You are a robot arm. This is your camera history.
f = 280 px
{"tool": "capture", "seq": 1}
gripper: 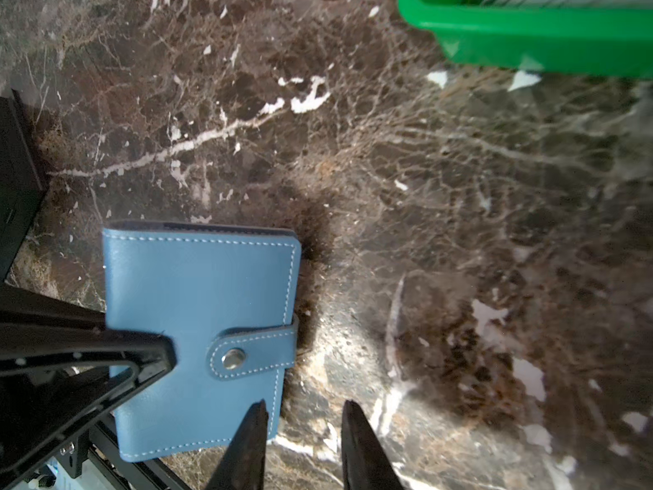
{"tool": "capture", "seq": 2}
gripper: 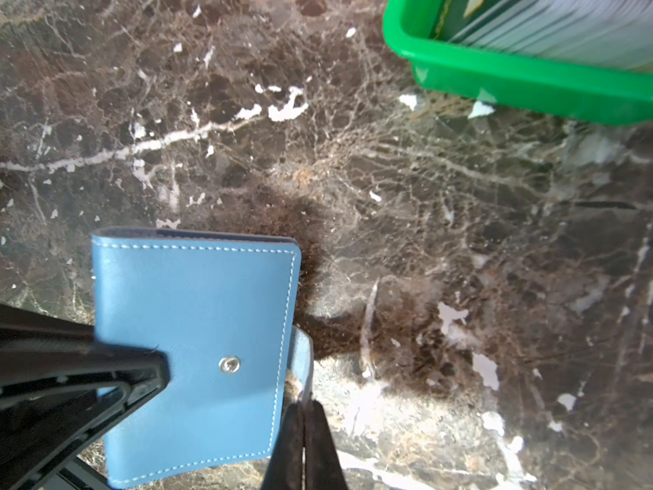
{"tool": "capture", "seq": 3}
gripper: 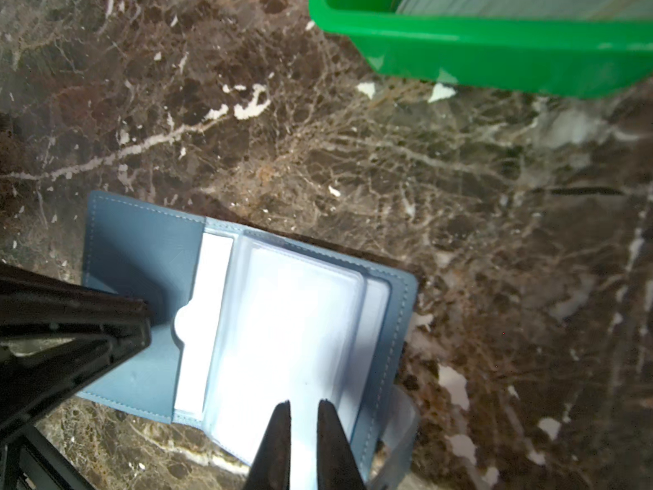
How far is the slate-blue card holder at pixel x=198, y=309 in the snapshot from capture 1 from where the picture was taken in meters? approximately 0.112 m
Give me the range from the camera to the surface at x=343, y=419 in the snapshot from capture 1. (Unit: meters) approximately 0.082 m
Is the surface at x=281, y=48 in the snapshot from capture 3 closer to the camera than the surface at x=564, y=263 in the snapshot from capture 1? no
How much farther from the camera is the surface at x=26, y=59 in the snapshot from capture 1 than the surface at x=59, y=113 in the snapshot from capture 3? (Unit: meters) 0.064 m
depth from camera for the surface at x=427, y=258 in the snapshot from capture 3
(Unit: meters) approximately 0.109 m
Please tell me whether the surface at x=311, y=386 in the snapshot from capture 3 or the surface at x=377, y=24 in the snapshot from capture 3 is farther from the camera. the surface at x=311, y=386 in the snapshot from capture 3
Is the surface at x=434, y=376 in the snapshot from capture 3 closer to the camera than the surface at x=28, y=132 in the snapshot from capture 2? yes
